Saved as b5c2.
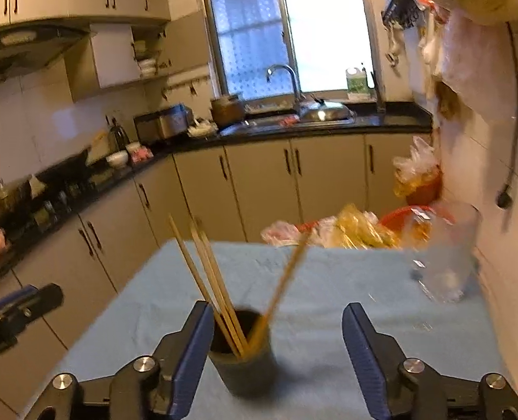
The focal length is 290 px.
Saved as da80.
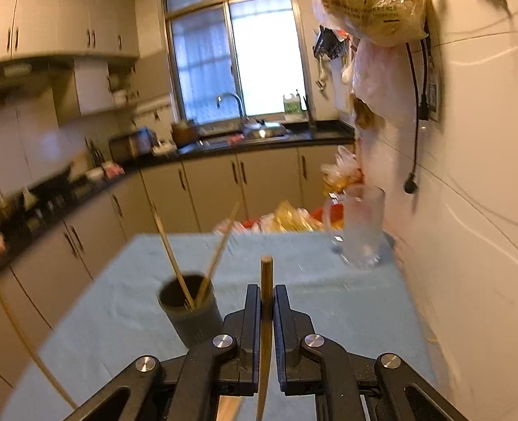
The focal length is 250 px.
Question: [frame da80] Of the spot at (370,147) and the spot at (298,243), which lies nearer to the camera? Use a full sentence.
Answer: Of the spot at (298,243) and the spot at (370,147), the one nearer the lens is the spot at (298,243).

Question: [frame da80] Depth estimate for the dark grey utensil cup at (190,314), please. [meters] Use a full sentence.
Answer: The depth at the dark grey utensil cup at (190,314) is 0.29 meters.

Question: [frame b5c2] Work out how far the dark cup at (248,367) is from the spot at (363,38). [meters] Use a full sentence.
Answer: Measured point to point, the dark cup at (248,367) and the spot at (363,38) are 1.97 meters apart.

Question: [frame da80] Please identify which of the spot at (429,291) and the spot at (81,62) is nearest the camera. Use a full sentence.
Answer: Measured from the camera, the closer of the spot at (429,291) and the spot at (81,62) is the spot at (429,291).

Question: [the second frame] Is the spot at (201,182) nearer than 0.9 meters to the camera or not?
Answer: no

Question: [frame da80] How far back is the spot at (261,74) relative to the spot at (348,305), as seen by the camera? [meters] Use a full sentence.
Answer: The depth offset of the spot at (261,74) relative to the spot at (348,305) is 1.43 meters.

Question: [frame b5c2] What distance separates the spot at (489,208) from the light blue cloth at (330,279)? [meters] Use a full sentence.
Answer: The straight-line distance between the spot at (489,208) and the light blue cloth at (330,279) is 0.48 meters.

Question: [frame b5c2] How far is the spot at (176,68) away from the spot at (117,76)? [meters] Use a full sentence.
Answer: The Euclidean distance from the spot at (176,68) to the spot at (117,76) measures 0.57 meters.

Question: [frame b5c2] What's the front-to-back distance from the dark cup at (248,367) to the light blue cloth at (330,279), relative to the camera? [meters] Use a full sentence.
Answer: The depth of the light blue cloth at (330,279) exceeds that of the dark cup at (248,367) by 0.21 meters.

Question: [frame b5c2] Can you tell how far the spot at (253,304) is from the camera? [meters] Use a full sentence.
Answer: The depth of the spot at (253,304) is 0.48 meters.

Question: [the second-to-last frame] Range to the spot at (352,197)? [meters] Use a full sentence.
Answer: The camera is separated from the spot at (352,197) by 1.45 meters.

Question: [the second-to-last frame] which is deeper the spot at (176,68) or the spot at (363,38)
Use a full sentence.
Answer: Looking at the spot at (176,68) and the spot at (363,38), the one further back is the spot at (176,68).

